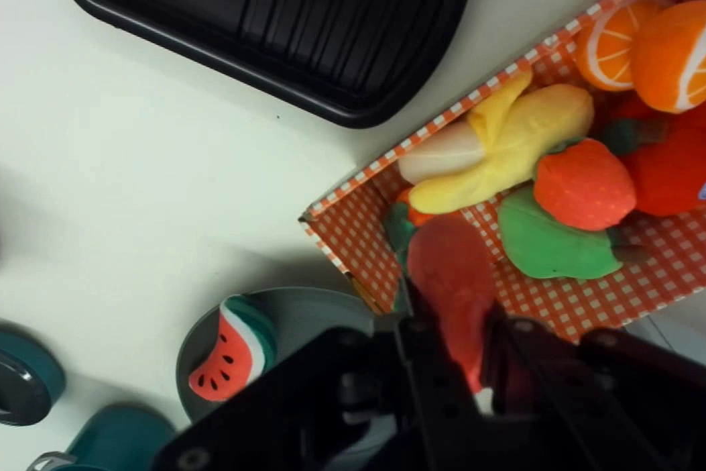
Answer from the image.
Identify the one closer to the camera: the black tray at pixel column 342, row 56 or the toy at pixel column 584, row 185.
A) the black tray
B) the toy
B) the toy

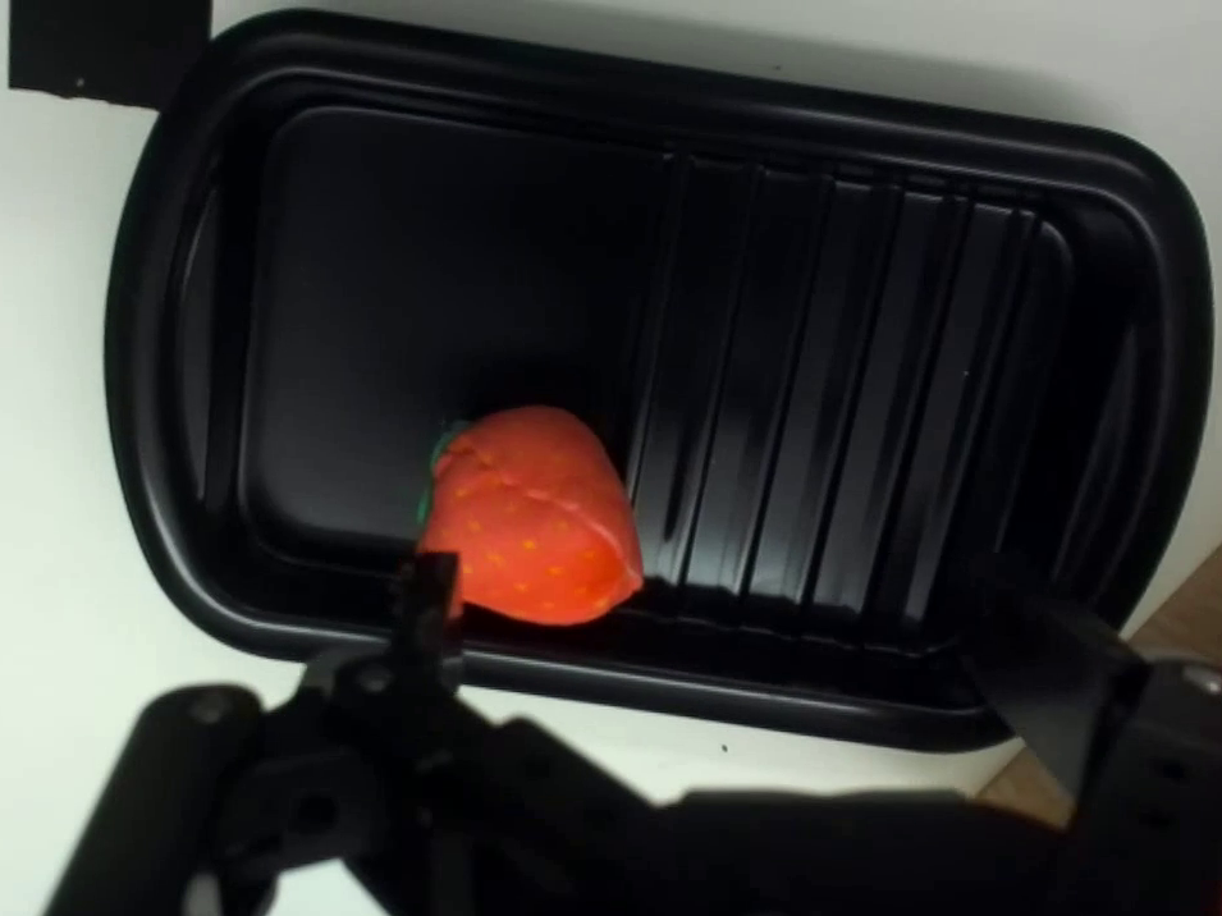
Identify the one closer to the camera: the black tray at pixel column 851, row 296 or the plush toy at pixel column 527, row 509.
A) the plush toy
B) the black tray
A) the plush toy

